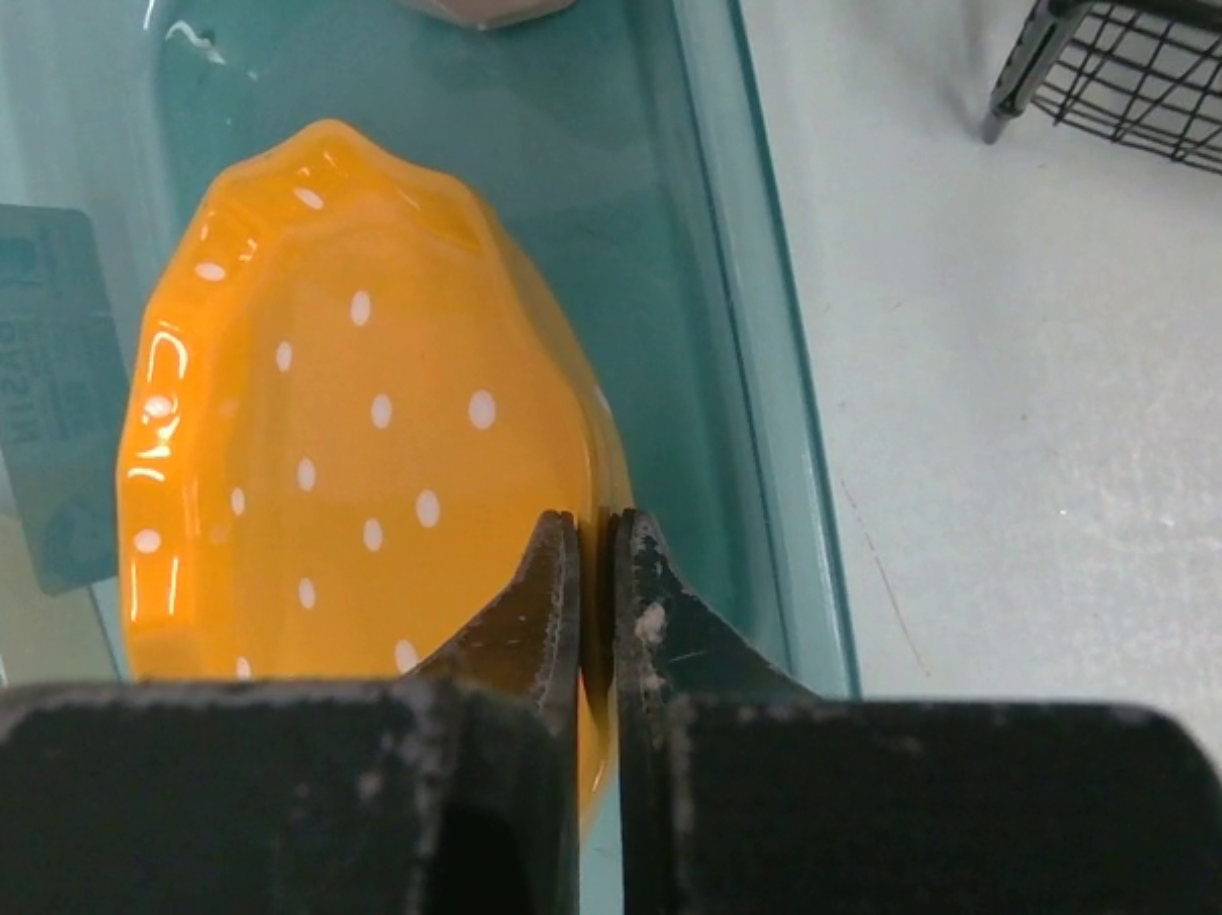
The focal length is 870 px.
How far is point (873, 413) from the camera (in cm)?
25.6
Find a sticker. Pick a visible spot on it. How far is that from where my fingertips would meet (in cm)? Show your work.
Where the fingertips would meet: at (604, 534), depth ≈ 14.9 cm
Sticker: at (25, 257), depth ≈ 27.7 cm
Ahead = object depth - fingertip depth = 27.7 - 14.9 = 12.8 cm
Right of the fingertips ≈ -18.7 cm
Down from the fingertips ≈ -7.4 cm
Total distance = sqrt(ahead^2 + right^2 + down^2) = sqrt(12.8^2 + (-18.7)^2 + (-7.4)^2) = 23.8 cm
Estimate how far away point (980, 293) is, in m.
0.245
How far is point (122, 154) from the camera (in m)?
0.324
